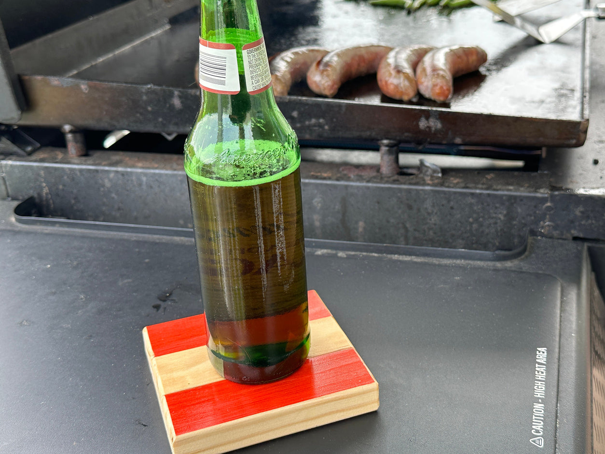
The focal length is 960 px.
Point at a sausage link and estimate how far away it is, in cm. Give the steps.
Location: (344, 67)
Endpoints: (307, 84), (391, 47)
Apparent span = √((391 − 307)² + (84 − 47)²) = 92 px
Real span ≈ 7.5 cm
Distance from the camera = focal length × real span ÷ apparent span = 960 × 7.5 ÷ 92 = 78.3 cm
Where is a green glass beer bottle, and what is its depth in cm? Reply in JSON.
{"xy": [243, 188], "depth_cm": 54.5}
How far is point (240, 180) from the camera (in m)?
0.54
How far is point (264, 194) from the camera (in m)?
0.55
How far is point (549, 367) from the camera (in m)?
0.62
